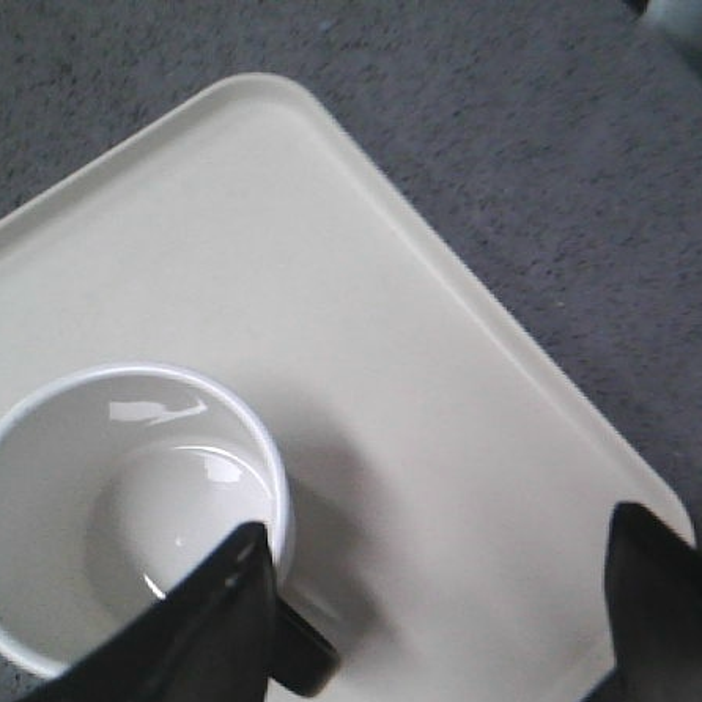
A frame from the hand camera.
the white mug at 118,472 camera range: 30 centimeters
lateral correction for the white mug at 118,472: left
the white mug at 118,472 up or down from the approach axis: down
